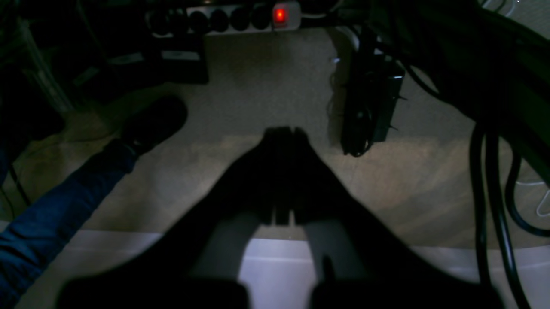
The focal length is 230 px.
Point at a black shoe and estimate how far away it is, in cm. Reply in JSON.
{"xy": [151, 124], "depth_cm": 65.5}
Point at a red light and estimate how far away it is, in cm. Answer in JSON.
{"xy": [279, 15], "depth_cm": 43.5}
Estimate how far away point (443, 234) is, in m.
1.09
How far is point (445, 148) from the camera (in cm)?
78.0
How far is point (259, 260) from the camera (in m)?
1.08
